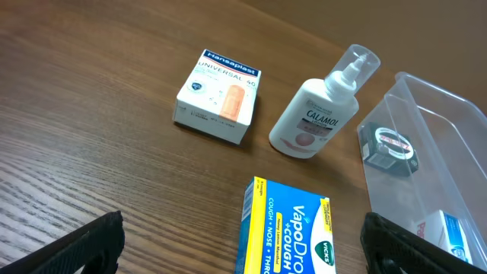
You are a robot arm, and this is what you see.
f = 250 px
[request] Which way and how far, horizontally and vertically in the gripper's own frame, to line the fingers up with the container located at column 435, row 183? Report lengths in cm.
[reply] The alignment correction needed for the container located at column 435, row 183 in gripper coordinates is 17.1 cm right and 6.0 cm down.
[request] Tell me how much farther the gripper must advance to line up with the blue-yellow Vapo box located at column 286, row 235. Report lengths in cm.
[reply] Approx. 7.6 cm.
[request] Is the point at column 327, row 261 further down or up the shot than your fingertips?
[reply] The point at column 327, row 261 is further down in the shot.
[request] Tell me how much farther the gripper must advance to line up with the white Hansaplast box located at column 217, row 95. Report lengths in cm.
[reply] Approx. 18.9 cm.
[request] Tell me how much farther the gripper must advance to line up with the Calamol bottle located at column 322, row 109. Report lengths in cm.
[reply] Approx. 15.6 cm.
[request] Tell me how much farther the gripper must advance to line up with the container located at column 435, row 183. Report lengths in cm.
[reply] Approx. 10.7 cm.
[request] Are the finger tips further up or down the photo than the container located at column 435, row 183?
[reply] In the photo, the finger tips appear further down.
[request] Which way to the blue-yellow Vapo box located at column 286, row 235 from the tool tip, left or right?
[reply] My answer: right.
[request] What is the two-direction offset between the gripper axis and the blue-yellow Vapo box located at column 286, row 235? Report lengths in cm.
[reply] Move the gripper 3.6 cm right and 8.9 cm down.
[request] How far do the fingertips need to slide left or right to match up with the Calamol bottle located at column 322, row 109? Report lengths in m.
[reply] Should be 0.076 m right.
